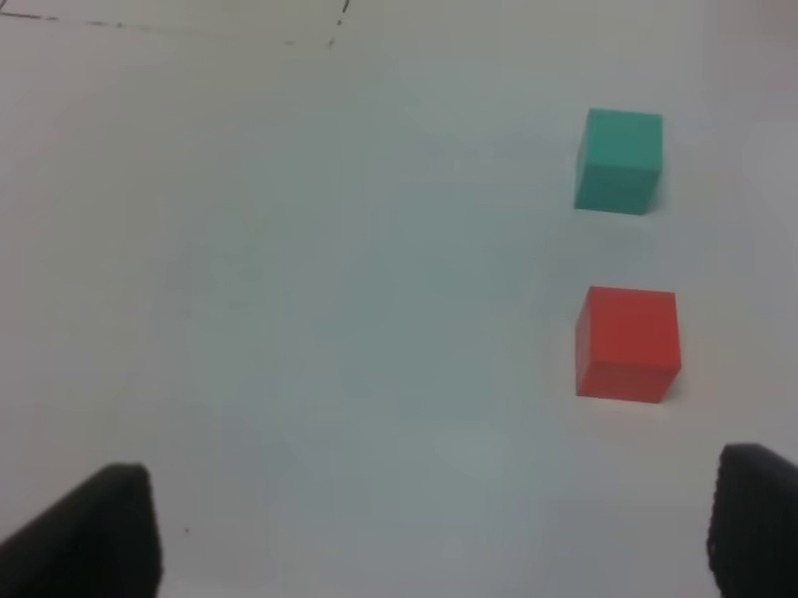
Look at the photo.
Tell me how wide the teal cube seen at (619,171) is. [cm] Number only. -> 4.2
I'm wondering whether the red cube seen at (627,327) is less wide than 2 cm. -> no
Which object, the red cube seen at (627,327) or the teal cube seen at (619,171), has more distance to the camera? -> teal cube
